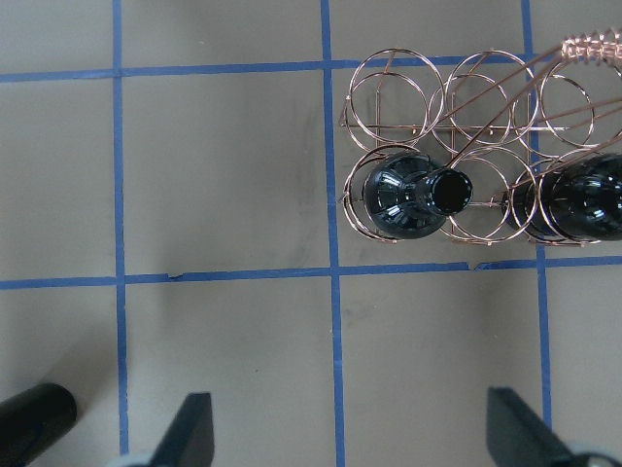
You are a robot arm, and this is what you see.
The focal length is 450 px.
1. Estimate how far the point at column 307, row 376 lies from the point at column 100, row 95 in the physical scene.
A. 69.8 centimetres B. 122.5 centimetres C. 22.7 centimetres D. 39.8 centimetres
D. 39.8 centimetres
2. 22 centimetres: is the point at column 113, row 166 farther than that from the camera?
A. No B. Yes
B. Yes
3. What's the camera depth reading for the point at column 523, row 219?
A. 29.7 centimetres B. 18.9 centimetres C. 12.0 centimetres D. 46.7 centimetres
D. 46.7 centimetres
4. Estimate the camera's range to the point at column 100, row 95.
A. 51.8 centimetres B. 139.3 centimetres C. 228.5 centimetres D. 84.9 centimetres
A. 51.8 centimetres
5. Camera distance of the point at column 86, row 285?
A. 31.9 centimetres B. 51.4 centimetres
B. 51.4 centimetres
